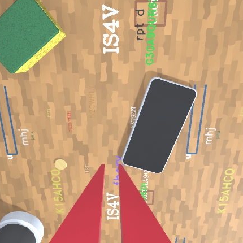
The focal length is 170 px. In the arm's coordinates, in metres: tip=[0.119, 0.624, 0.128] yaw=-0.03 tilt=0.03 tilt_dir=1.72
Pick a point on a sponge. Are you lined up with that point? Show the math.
Sponge: pixel (22, 34)
Where the gripper would land: (112, 115)
Offset right in the picture ≈ -0.112 m
Offset up in the picture ≈ 0.116 m
Picture right, in the arm's axes = (cos(yaw), sin(yaw)) = (cos(-0.03), sin(-0.03)) = (1.000, -0.030)
Picture up, in the arm's axes = (-sin(yaw), cos(yaw)) = (0.030, 1.000)
Move = offset right * picture right + offset up * picture up = -0.112 * (1.000, -0.030) + 0.116 * (0.030, 1.000) = (-0.109, 0.119) m
New position = tip + move = (0.119, 0.624) + (-0.109, 0.119) = (0.010, 0.743) m
Length of the move = sqrt((-0.109)^2 + 0.119^2) = 0.161 m
Lined up (within 0.02 m)? 0.161 >= 0.02, so no
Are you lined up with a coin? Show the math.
Coin: pixel (60, 164)
Where the gripper would land: (112, 115)
Offset right in the picture ≈ -0.091 m
Offset up in the picture ≈ -0.093 m
Picture right, in the arm's axes = (cos(yaw), sin(yaw)) = (cos(-0.03), sin(-0.03)) = (1.000, -0.030)
Picture up, in the arm's axes = (-sin(yaw), cos(yaw)) = (0.030, 1.000)
Move = offset right * picture right + offset up * picture up = -0.091 * (1.000, -0.030) + (-0.093) * (0.030, 1.000) = (-0.094, -0.090) m
New position = tip + move = (0.119, 0.624) + (-0.094, -0.090) = (0.025, 0.534) m
Length of the move = sqrt((-0.094)^2 + (-0.090)^2) = 0.130 m
Lined up (within 0.02 m)? 0.130 >= 0.02, so no
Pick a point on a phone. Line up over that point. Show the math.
Phone: pixel (158, 124)
Where the gripper would land: (112, 115)
Offset right in the picture ≈ 0.074 m
Offset up in the picture ≈ -0.013 m
Picture right, in the arm's axes = (cos(yaw), sin(yaw)) = (cos(-0.03), sin(-0.03)) = (1.000, -0.030)
Picture up, in the arm's axes = (-sin(yaw), cos(yaw)) = (0.030, 1.000)
Move = offset right * picture right + offset up * picture up = 0.074 * (1.000, -0.030) + (-0.013) * (0.030, 1.000) = (0.074, -0.015) m
New position = tip + move = (0.119, 0.624) + (0.074, -0.015) = (0.193, 0.609) m
Length of the move = sqrt(0.074^2 + (-0.015)^2) = 0.076 m
Lined up already (within 0.02 m)? 0.076 >= 0.02, so no
